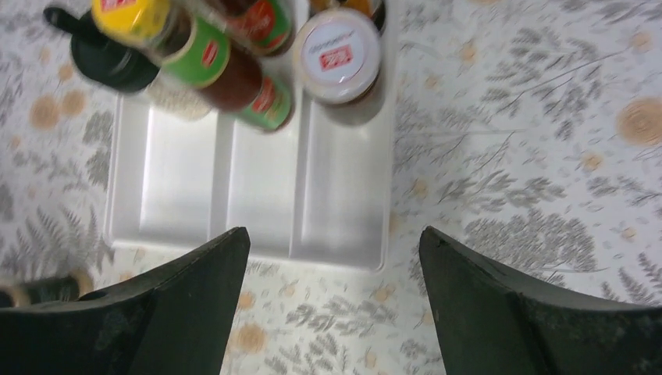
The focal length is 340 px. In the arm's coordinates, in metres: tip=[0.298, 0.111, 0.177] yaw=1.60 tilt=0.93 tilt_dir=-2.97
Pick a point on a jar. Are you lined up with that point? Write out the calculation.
Jar: at (336, 56)
Where the gripper would land if it went straight down: (369, 218)
Offset right in the image ≈ -0.011 m
Offset up in the image ≈ 0.112 m
Image right, in the arm's axes = (cos(yaw), sin(yaw)) = (cos(1.60), sin(1.60)) = (-0.029, 1.000)
Image up, in the arm's axes = (-sin(yaw), cos(yaw)) = (-1.000, -0.029)
Move = offset right * image right + offset up * image up = -0.011 * (-0.029, 1.000) + 0.112 * (-1.000, -0.029) = (-0.112, -0.014) m
New position = tip + move = (0.298, 0.111) + (-0.112, -0.014) = (0.186, 0.097) m
Distance to move = sqrt((-0.112)^2 + (-0.014)^2) = 0.113 m
Lined up (within 0.02 m)? 0.113 >= 0.02, so no
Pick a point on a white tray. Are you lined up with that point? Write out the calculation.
White tray: at (208, 176)
Where the gripper would land if it went straight down: (369, 218)
Offset right in the image ≈ -0.165 m
Offset up in the image ≈ 0.045 m
Image right, in the arm's axes = (cos(yaw), sin(yaw)) = (cos(1.60), sin(1.60)) = (-0.029, 1.000)
Image up, in the arm's axes = (-sin(yaw), cos(yaw)) = (-1.000, -0.029)
Move = offset right * image right + offset up * image up = -0.165 * (-0.029, 1.000) + 0.045 * (-1.000, -0.029) = (-0.040, -0.166) m
New position = tip + move = (0.298, 0.111) + (-0.040, -0.166) = (0.258, -0.055) m
Distance to move = sqrt((-0.040)^2 + (-0.166)^2) = 0.171 m
Lined up (within 0.02 m)? 0.171 >= 0.02, so no
